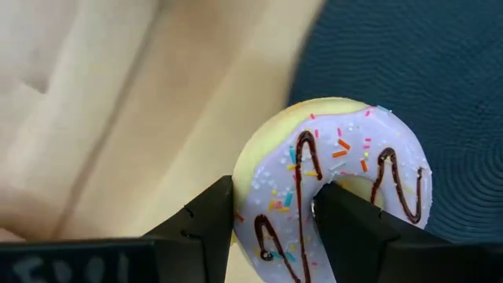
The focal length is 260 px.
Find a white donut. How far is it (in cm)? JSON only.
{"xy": [334, 138], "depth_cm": 8.9}
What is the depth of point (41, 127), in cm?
16.4
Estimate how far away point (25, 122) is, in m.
0.16
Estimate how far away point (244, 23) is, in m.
0.15
